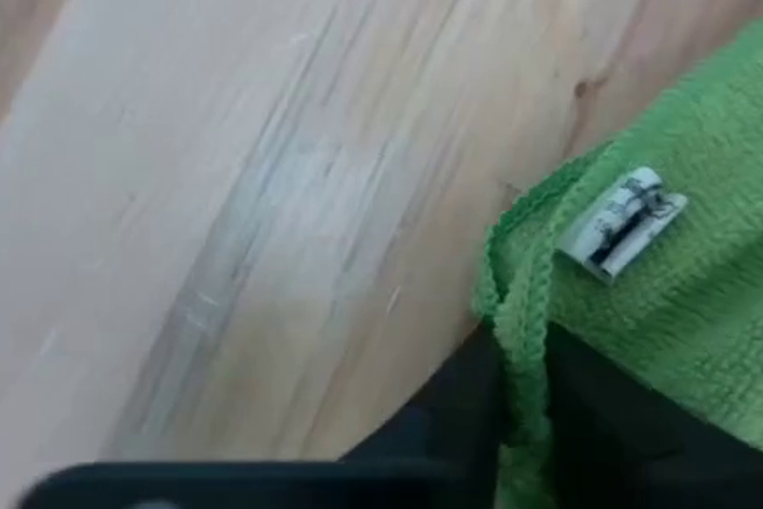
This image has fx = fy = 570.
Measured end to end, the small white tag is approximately 0.8 inches.
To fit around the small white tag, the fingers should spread 0.5 inches.
